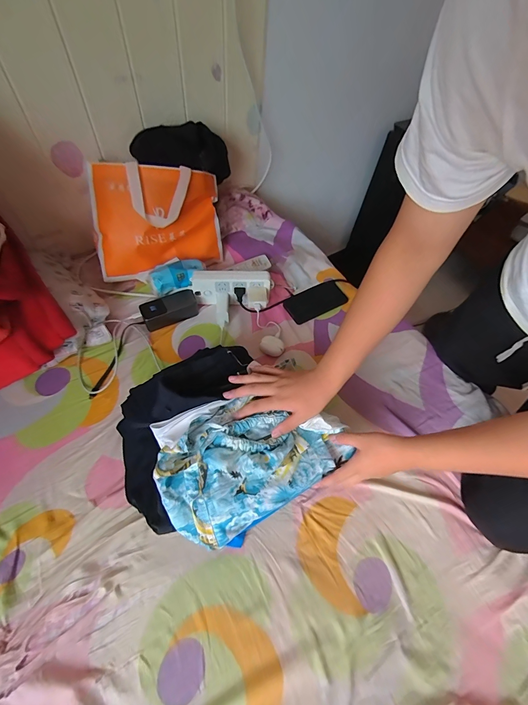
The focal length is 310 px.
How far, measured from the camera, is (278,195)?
1.127 meters

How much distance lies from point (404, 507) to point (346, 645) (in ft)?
0.767

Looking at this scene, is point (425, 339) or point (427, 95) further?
point (425, 339)

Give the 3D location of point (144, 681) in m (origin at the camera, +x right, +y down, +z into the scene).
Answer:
(-0.166, 0.457, 0.431)

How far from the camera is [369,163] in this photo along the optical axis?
1.294 metres

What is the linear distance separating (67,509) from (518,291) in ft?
2.787

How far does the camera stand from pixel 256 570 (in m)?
0.513

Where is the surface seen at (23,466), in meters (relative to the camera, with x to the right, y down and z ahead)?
(-0.440, 0.208, 0.569)

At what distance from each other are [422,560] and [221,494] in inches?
14.51

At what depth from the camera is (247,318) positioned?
78.9 cm

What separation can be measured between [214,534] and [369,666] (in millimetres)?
303

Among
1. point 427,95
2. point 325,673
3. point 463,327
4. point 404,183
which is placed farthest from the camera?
point 463,327

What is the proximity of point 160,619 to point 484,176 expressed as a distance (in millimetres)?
703

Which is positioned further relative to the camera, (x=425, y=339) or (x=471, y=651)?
(x=425, y=339)

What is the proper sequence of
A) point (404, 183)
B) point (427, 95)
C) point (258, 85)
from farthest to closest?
point (258, 85) > point (404, 183) > point (427, 95)

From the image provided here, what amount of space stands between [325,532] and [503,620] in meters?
0.296

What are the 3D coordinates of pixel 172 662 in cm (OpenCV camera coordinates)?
(-13.1, 44.4, 44.5)

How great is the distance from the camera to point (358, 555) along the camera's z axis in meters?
0.533

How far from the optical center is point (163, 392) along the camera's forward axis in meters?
0.498

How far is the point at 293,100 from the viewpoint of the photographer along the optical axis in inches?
36.73

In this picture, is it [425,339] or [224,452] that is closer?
[224,452]

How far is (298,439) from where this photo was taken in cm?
51.2

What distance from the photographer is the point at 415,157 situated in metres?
0.329
